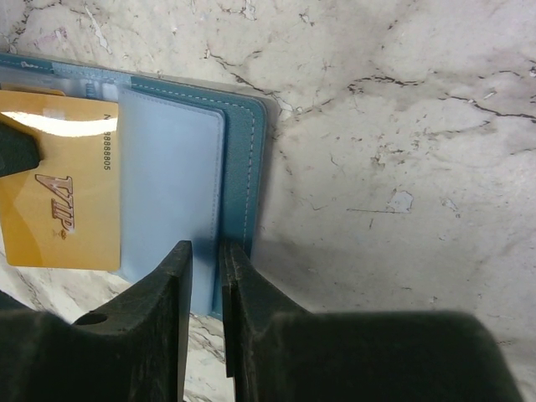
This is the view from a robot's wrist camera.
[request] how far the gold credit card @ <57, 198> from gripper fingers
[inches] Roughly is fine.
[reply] 3
